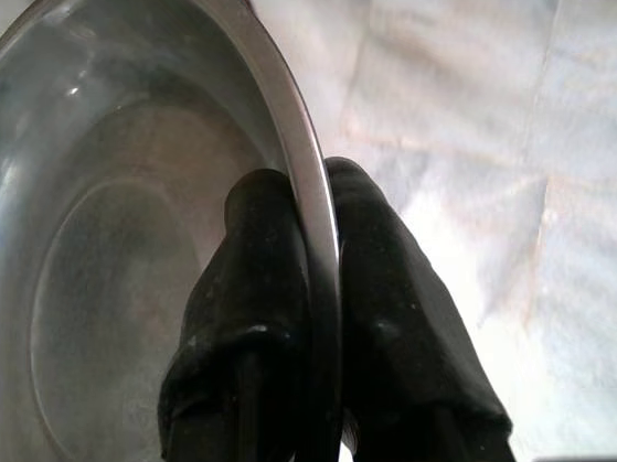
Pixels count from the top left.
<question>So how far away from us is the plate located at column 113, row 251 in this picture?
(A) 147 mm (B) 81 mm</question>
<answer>A</answer>
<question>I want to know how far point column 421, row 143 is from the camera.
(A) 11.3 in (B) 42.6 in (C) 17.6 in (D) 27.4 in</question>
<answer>D</answer>
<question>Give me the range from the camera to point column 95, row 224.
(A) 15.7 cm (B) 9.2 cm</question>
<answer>A</answer>
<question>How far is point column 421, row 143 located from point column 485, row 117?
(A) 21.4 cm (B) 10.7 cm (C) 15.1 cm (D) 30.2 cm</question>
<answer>B</answer>
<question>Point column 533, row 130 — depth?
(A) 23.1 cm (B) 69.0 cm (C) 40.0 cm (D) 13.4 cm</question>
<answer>B</answer>
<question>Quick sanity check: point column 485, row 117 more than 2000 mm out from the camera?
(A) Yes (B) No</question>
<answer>B</answer>
